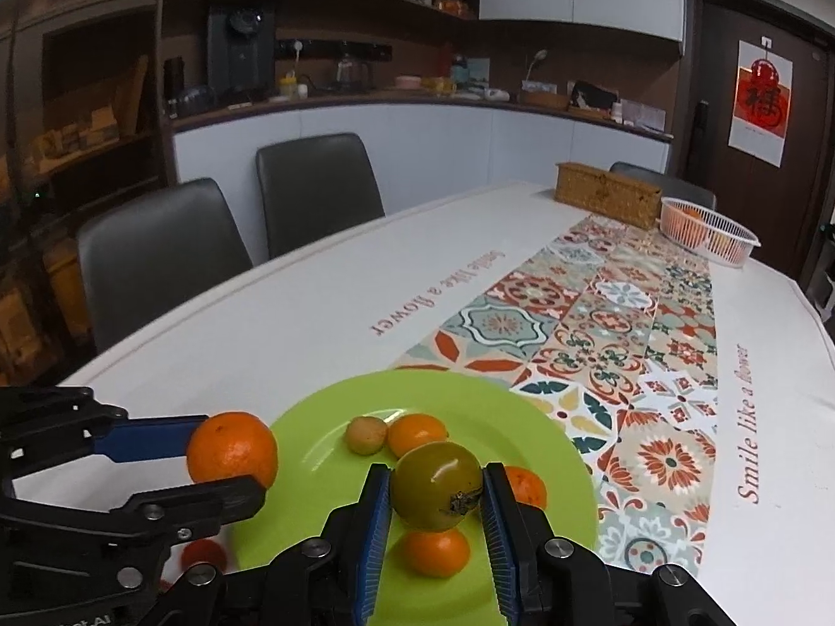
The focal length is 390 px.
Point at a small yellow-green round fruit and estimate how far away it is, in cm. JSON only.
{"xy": [435, 486], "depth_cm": 10.4}
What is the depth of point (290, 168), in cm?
88.9
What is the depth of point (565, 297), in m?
0.459
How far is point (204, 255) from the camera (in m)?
0.710
